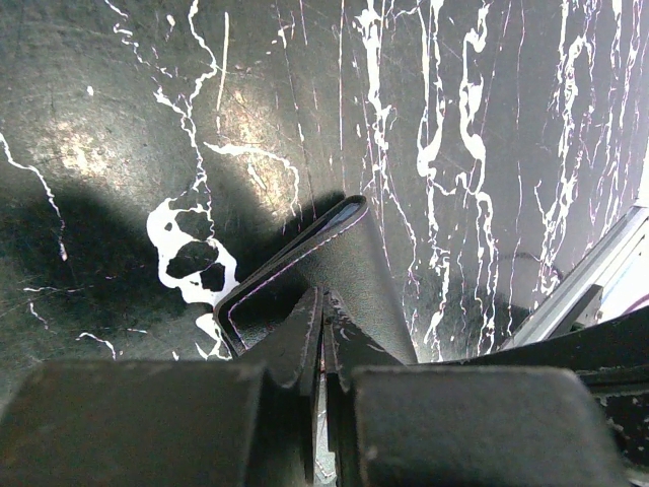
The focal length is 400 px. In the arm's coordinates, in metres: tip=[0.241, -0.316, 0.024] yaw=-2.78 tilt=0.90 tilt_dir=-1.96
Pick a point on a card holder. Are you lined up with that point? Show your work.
Card holder: at (340, 259)
Where the gripper would land if it went straight down: (320, 298)
Offset right in the image ≈ 0.015 m
Offset up in the image ≈ 0.011 m
Image right, in the arm's axes = (cos(yaw), sin(yaw)) = (cos(-2.78), sin(-2.78)) = (-0.935, -0.354)
Image up, in the arm's axes = (-sin(yaw), cos(yaw)) = (0.354, -0.935)
Move = offset right × image right + offset up × image up = 0.015 × (-0.935, -0.354) + 0.011 × (0.354, -0.935) = (-0.010, -0.016) m
Goal = tip + move = (0.241, -0.316) + (-0.010, -0.016) = (0.231, -0.332) m
Length of the move = √((-0.010)² + (-0.016)²) = 0.019 m
Lined up (within 0.02 m)? 0.019 < 0.02, so yes
